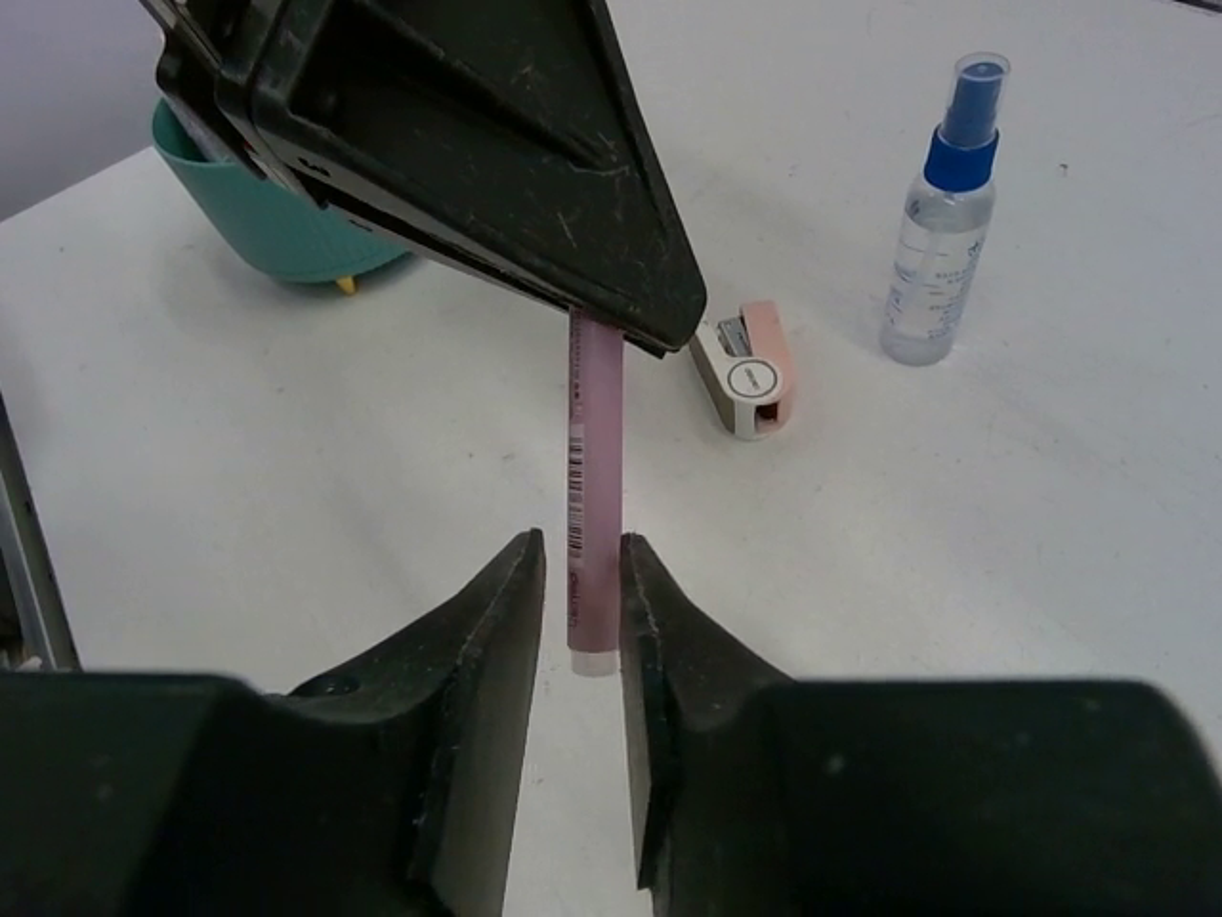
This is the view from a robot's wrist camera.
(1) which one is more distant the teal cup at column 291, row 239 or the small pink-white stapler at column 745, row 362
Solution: the teal cup
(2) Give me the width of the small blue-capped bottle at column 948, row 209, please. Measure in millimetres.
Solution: 31mm
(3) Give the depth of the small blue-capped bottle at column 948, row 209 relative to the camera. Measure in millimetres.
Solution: 271mm
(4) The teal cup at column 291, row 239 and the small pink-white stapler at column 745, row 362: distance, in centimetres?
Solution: 24.6cm
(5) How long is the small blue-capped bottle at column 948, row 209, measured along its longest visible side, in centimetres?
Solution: 12.6cm
